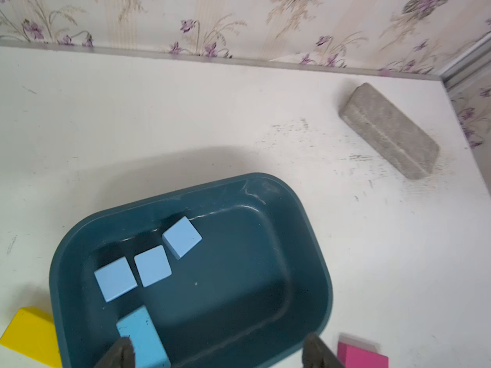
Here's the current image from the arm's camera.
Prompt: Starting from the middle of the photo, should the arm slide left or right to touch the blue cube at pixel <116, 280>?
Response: Left

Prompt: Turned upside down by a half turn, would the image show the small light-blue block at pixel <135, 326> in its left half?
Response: No

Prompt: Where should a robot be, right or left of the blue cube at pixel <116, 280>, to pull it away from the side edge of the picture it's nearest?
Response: Right

